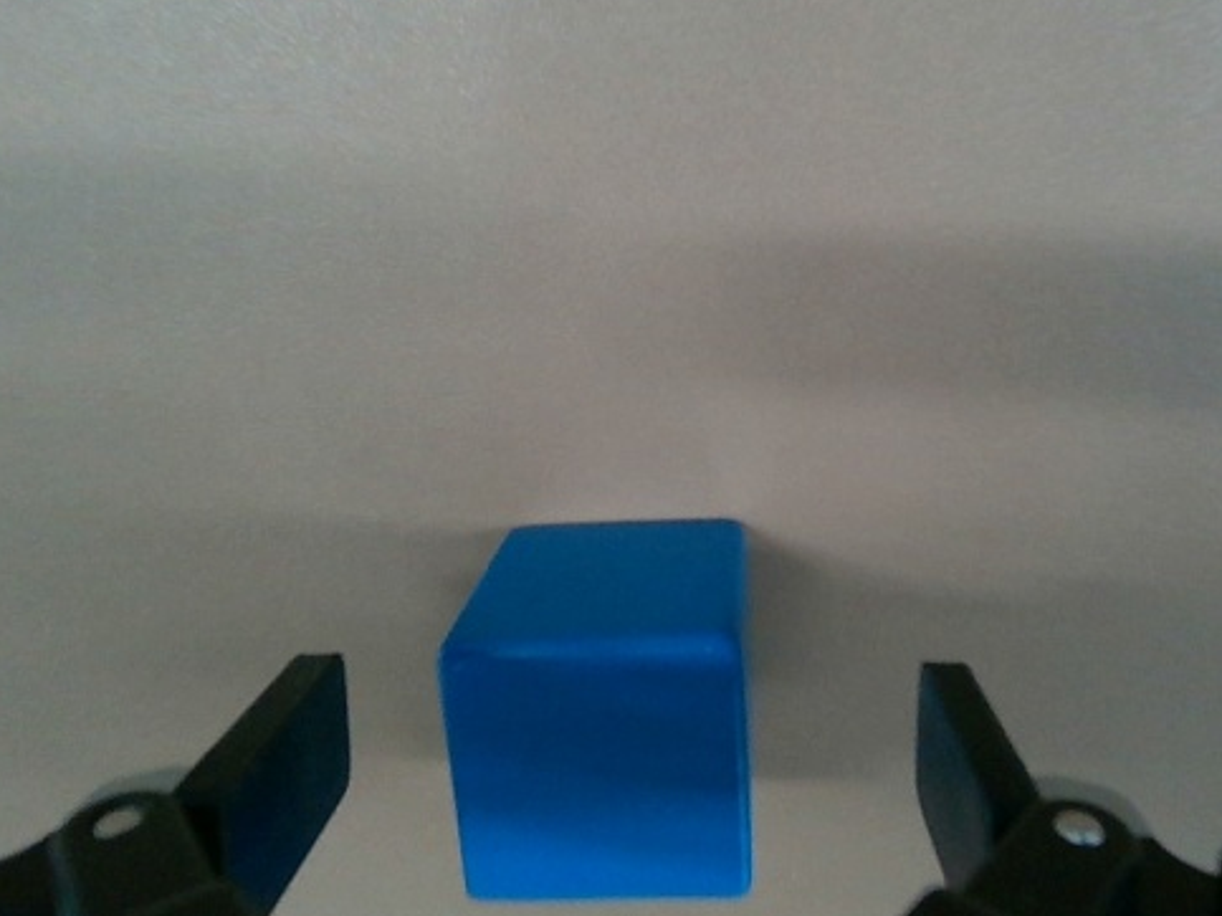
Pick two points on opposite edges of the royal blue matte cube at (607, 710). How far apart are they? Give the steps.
Physical span: about 5.0 cm
Endpoints: (444, 713), (748, 708)
Apparent span = sqrt((748 - 444)^2 + (713 - 708)^2) = 304 px
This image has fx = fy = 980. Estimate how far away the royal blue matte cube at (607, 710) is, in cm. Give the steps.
Depth = focal length * physical span / apparent span = 980 * 5.0 / 304 = 16.1 cm
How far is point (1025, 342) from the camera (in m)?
0.189
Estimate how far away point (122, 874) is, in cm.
9.9
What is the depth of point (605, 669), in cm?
15.8
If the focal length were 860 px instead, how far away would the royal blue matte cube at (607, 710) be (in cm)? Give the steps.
Depth = focal length * physical span / apparent span = 860 * 5.0 / 304 = 14.1 cm
